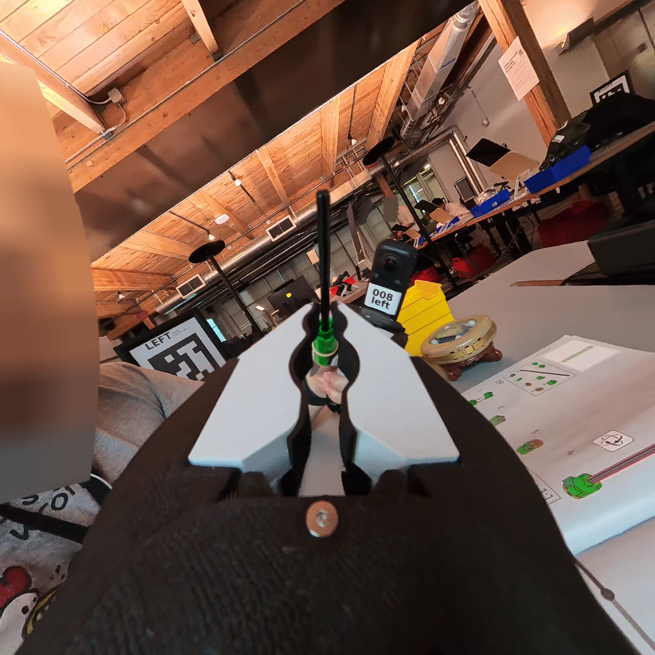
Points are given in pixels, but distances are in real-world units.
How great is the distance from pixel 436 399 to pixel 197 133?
3408 millimetres

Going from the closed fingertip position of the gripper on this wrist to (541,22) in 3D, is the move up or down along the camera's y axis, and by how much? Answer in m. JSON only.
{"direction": "up", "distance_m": 4.638}

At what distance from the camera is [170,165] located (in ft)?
8.805

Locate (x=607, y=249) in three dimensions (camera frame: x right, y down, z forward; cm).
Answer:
(38.3, -10.7, 37.6)

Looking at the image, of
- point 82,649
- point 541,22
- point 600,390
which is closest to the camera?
point 82,649

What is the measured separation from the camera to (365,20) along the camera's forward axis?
2.449 m

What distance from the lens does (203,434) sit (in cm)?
7.0

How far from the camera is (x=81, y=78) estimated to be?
89.83 inches

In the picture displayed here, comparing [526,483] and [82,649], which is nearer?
[82,649]

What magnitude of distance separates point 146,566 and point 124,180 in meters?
3.649

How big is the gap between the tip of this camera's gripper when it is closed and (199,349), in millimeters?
822

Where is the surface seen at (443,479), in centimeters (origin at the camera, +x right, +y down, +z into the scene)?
(2.5, 3.3, 6.0)

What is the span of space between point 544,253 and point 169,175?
10.518ft

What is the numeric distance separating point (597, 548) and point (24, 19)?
135.86 inches

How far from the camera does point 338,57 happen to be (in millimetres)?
2491

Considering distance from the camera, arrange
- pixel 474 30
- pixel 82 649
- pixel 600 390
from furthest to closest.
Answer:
1. pixel 474 30
2. pixel 600 390
3. pixel 82 649

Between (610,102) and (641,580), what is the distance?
3.468 meters

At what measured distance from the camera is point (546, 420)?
23.7 cm

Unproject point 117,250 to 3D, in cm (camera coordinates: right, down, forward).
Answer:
(-364.3, -133.7, 477.5)

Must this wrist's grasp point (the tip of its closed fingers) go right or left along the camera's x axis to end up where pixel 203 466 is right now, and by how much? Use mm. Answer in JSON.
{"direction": "left", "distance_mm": 27}

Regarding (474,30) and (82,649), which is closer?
(82,649)

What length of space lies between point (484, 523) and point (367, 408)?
0.034 metres

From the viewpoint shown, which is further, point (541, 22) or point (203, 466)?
point (541, 22)

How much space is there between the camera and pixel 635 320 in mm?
288

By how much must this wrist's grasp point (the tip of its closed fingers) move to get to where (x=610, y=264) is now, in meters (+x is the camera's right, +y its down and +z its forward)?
(0.397, -0.075, 0.231)

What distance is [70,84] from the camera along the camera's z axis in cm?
227.3

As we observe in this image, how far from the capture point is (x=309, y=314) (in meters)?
0.120
